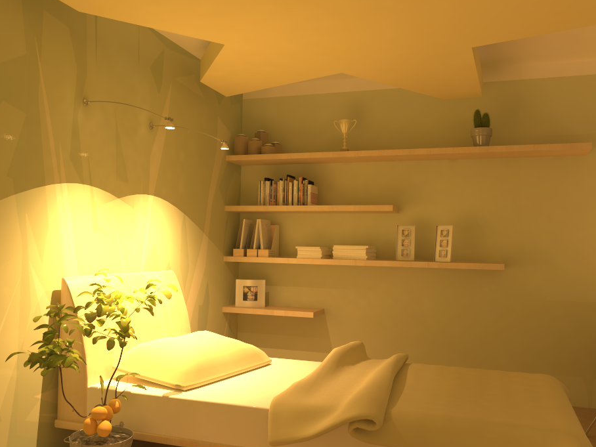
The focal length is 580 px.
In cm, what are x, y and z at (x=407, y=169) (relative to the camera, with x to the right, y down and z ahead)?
(83, -41, 447)

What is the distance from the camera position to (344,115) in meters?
4.64

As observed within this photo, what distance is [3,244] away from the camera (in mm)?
2512

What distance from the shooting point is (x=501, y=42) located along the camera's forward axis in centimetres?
379

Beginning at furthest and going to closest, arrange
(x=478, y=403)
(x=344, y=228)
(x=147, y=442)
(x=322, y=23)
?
1. (x=344, y=228)
2. (x=147, y=442)
3. (x=322, y=23)
4. (x=478, y=403)

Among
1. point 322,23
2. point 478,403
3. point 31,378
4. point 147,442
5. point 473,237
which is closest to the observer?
point 478,403

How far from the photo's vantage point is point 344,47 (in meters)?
3.19

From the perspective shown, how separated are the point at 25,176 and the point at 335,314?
8.74 ft

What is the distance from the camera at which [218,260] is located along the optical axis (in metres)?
4.52

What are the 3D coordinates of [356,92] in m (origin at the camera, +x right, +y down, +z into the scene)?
(0.46, -1.04, 4.62)

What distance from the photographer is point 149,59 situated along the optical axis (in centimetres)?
359

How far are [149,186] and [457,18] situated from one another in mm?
2005

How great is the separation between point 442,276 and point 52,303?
9.00ft

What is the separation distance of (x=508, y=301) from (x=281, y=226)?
1.82 metres

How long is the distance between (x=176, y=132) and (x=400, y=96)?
1757 millimetres

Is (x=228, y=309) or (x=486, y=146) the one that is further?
(x=228, y=309)

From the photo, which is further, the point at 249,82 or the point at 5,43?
the point at 249,82

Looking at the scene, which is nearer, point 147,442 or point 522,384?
point 522,384

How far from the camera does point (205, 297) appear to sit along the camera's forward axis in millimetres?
4310

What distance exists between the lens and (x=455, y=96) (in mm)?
4162

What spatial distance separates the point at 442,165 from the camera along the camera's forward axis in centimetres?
439

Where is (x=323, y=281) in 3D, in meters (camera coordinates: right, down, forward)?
(0.21, 0.47, 4.64)

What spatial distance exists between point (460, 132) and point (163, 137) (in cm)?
217
